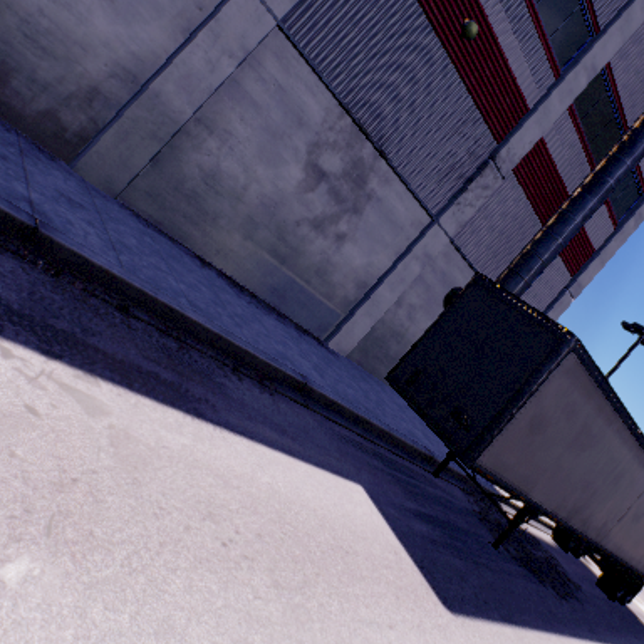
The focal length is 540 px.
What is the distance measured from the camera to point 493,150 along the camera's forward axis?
15337 mm

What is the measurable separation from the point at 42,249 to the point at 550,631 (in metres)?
9.81

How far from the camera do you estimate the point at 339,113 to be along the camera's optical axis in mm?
12676

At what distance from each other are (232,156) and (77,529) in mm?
9824

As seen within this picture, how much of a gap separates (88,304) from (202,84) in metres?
6.16

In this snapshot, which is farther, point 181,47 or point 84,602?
point 181,47

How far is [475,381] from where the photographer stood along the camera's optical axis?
934 centimetres

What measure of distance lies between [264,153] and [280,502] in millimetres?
8706

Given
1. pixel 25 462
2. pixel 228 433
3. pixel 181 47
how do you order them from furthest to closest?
pixel 181 47 > pixel 228 433 > pixel 25 462

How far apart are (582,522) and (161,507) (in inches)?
449

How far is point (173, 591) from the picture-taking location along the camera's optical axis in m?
3.81

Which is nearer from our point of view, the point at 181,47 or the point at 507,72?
the point at 181,47

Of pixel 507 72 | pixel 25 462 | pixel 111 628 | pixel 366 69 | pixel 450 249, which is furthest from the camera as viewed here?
pixel 450 249

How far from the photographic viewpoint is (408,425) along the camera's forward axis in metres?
14.7

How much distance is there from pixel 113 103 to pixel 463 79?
8594 mm

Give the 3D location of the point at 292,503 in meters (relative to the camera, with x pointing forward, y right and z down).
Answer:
(6.15, -0.27, 1.98)

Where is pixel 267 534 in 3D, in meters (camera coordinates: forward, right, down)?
(5.24, -0.46, 1.95)

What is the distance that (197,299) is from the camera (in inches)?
373

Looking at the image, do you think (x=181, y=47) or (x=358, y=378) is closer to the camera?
(x=181, y=47)

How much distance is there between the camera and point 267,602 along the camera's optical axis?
438cm

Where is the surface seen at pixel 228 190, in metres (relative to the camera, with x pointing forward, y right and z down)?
(12.52, -2.04, -3.04)

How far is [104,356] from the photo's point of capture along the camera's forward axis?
19.5ft

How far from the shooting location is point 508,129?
15.2m
